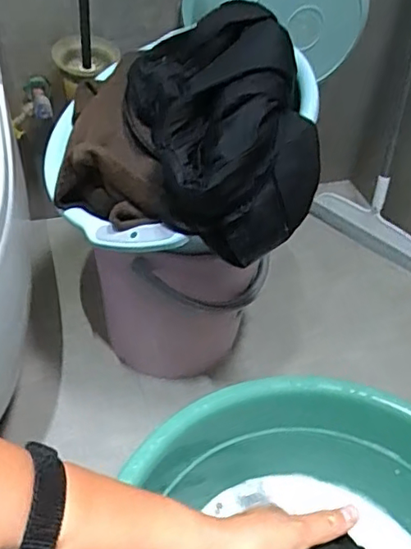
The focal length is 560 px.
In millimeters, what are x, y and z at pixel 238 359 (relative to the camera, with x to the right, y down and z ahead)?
(62, 162, 1060)

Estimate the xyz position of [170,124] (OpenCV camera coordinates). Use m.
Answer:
(-0.039, -0.167, 0.625)

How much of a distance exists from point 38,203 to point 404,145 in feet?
2.663

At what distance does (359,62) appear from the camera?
4.416 ft

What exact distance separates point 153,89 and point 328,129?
94.3 cm

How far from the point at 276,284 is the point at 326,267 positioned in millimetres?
136

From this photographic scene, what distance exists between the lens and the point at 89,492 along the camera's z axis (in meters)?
0.336

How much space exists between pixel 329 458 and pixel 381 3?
981mm

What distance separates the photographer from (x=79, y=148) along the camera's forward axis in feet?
2.109

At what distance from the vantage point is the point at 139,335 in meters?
0.920

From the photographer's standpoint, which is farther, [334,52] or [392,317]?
[392,317]

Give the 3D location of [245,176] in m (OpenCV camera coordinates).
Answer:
(0.042, -0.102, 0.584)

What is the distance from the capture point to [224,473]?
2.570ft

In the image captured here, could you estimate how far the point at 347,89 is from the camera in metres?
1.400

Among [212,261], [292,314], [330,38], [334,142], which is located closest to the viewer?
[212,261]

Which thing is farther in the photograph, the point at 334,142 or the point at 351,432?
the point at 334,142

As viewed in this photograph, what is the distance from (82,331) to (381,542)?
0.614m

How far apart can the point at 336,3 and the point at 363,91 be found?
492mm

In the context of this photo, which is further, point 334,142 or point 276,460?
point 334,142

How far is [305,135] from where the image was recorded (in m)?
0.643

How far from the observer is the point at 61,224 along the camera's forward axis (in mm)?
1234

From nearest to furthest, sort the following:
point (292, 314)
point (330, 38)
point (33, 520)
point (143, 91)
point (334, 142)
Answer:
point (33, 520), point (143, 91), point (330, 38), point (292, 314), point (334, 142)

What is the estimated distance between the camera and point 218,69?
634 millimetres
